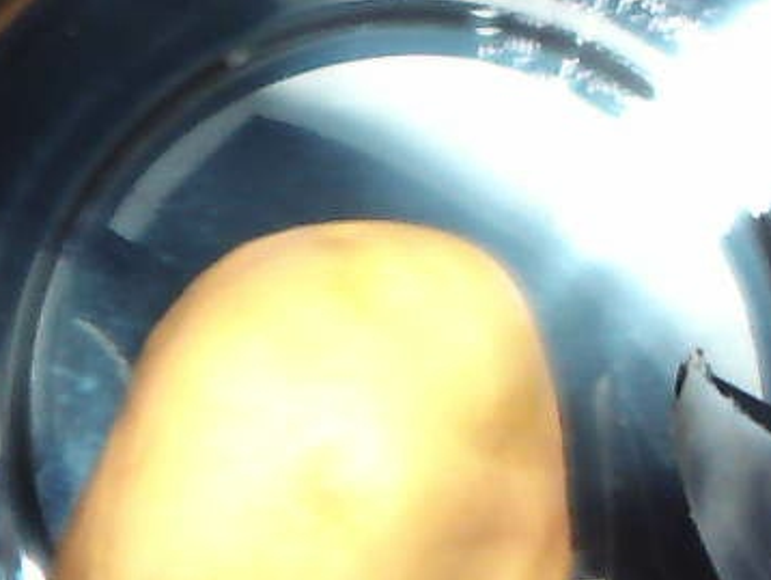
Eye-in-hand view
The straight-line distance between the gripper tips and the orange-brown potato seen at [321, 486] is 1.6 in.
